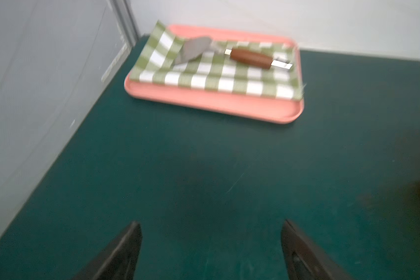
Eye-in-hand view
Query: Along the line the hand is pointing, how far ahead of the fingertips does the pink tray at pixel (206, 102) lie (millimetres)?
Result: 216 mm
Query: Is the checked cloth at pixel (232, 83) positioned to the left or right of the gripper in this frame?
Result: right
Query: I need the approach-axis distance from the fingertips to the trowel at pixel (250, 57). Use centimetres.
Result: 28.6 cm
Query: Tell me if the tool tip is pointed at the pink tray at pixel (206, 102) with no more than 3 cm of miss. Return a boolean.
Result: true
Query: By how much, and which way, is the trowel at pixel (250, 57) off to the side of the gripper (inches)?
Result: right by 3.0 in
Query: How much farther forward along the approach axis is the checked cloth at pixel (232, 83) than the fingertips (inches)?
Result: 9.3 in
